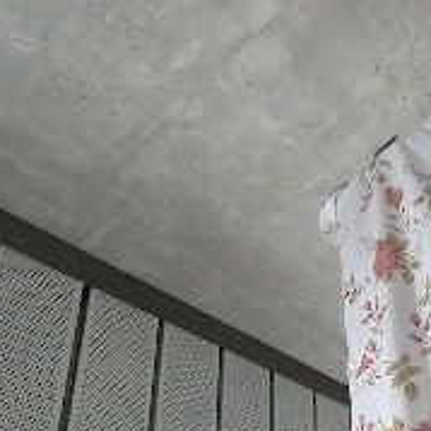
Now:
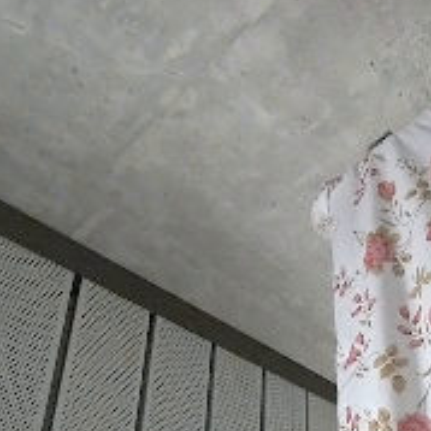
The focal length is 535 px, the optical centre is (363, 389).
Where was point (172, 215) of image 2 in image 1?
[179, 223]
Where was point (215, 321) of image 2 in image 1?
[223, 326]
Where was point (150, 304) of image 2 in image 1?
[159, 311]
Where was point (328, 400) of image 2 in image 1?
[336, 402]
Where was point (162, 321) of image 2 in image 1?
[172, 328]
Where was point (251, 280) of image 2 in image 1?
[258, 284]
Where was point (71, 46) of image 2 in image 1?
[77, 61]
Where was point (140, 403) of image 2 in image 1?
[152, 410]
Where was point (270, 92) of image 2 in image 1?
[275, 100]
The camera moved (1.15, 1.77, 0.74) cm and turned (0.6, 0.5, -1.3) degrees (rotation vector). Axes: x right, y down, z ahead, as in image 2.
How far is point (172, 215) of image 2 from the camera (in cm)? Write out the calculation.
Same point in image 1: (179, 223)
Lens distortion: small, but non-square pixels can throw off triangulation
Estimated depth ≈ 122.7 cm
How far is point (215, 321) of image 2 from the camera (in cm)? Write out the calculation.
Same point in image 1: (223, 326)
Lens distortion: small, but non-square pixels can throw off triangulation
Estimated depth ≈ 156.3 cm
